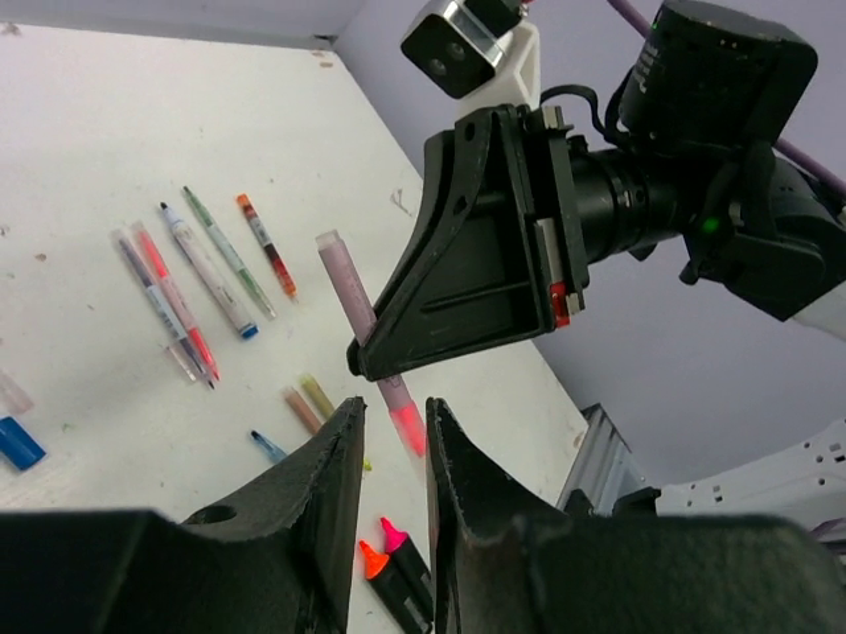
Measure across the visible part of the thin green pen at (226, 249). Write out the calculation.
Real size: about 14.3 cm
Edge pixels: (184, 188), (273, 318)
Size in pixels = sqrt((273 - 184)^2 + (318 - 188)^2) = 158 px
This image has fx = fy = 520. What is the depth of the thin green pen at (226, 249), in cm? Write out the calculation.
Depth = focal length * real size / size in pixels = 520 * 14.3 / 158 = 47.1 cm
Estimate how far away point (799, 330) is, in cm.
67.7
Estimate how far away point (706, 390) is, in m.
0.757
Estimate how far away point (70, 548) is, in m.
0.032
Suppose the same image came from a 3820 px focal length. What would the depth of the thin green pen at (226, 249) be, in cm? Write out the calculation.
Depth = focal length * real size / size in pixels = 3820 * 14.3 / 158 = 345.7 cm
